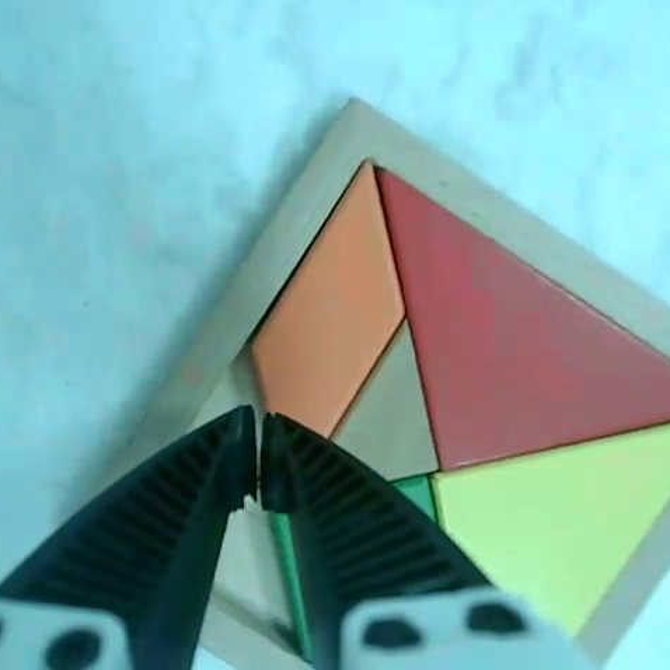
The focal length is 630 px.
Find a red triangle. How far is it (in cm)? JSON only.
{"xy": [510, 320], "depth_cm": 13.7}
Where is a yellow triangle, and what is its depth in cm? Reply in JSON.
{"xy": [564, 515], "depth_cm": 14.1}
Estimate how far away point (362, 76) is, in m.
0.14
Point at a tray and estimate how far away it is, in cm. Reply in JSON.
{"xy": [306, 215], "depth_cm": 13.5}
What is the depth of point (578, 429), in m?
0.14
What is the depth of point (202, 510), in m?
0.10
